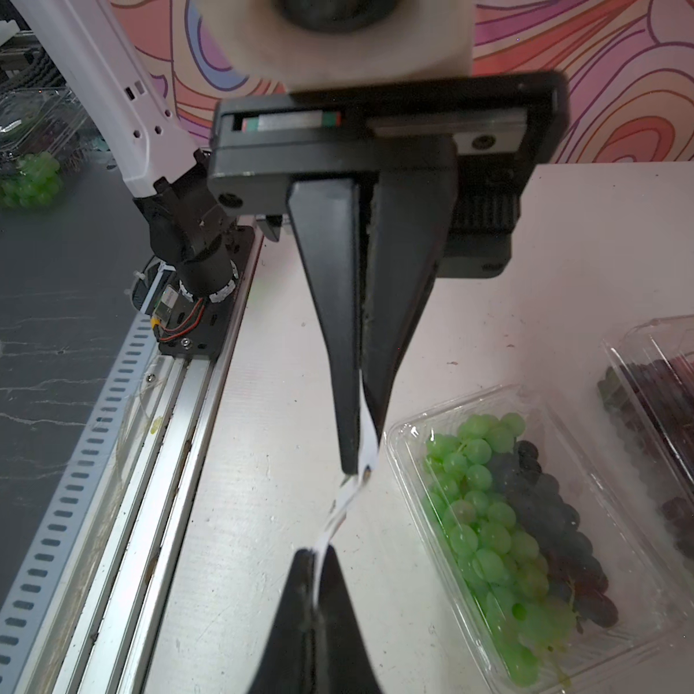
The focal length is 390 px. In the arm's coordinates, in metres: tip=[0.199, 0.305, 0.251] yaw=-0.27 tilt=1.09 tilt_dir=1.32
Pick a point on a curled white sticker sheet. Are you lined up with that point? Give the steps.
Curled white sticker sheet: at (370, 446)
Going straight down, the gripper lands at: (331, 623)
Gap right in the picture ~ 0.014 m
Gap up in the picture ~ 0.031 m
Picture right, in the arm's axes = (cos(yaw), sin(yaw)) = (cos(-0.27), sin(-0.27)) = (0.964, -0.267)
Picture up, in the arm's axes = (-sin(yaw), cos(yaw)) = (0.267, 0.964)
Move = gap right * picture right + gap up * picture up = 0.014 * (0.964, -0.267) + 0.031 * (0.267, 0.964) = (0.022, 0.026) m
Target = tip + move = (0.199, 0.305) + (0.022, 0.026) = (0.221, 0.331) m
Length of the move = sqrt(0.022**2 + 0.026**2) = 0.034 m
Lined up (within 0.02 m)? 0.034 >= 0.02, so no
